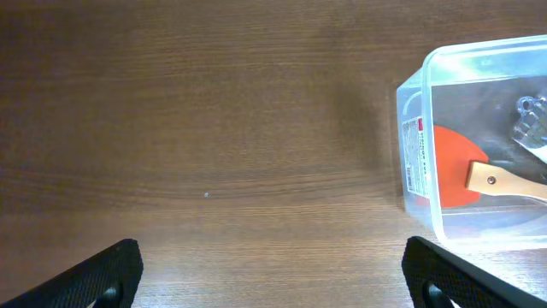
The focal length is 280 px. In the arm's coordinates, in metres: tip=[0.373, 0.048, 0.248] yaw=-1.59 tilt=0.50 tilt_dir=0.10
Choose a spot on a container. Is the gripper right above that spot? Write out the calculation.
Container: at (466, 162)
Spot straight below the gripper: (287, 189)
Gap right in the picture ≈ 0.214 m
Gap up in the picture ≈ 0.034 m
Picture right, in the arm's axes = (cos(yaw), sin(yaw)) = (cos(-1.59), sin(-1.59)) = (-0.019, -1.000)
Picture up, in the arm's axes = (-sin(yaw), cos(yaw)) = (1.000, -0.019)
Move = gap right * picture right + gap up * picture up = 0.214 * (-0.019, -1.000) + 0.034 * (1.000, -0.019) = (0.030, -0.215) m
Target = tip + move = (0.373, 0.048) + (0.030, -0.215) = (0.403, -0.167) m
Length of the move = sqrt(0.030^2 + (-0.215)^2) = 0.217 m
Lined up (within 0.02 m)? 0.217 >= 0.02, so no
